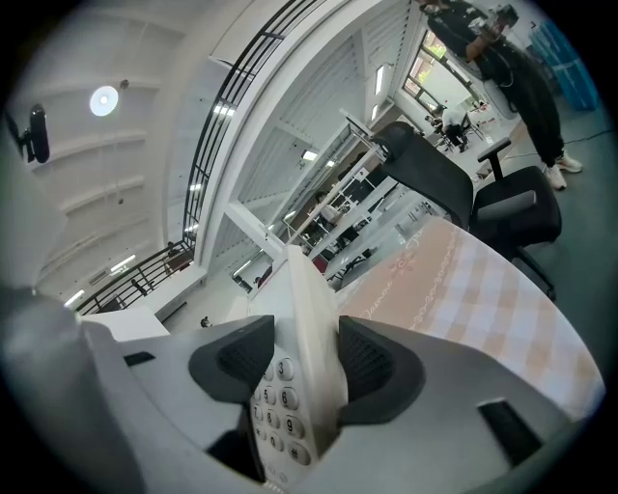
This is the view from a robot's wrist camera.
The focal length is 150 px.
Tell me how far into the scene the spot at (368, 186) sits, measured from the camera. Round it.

208 centimetres

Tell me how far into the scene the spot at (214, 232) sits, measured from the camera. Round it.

252 centimetres

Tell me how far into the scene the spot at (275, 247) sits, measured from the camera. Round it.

217 centimetres

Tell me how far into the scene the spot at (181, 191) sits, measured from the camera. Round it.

458 centimetres

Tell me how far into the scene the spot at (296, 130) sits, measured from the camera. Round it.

208 centimetres

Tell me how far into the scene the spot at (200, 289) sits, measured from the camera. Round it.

395 centimetres

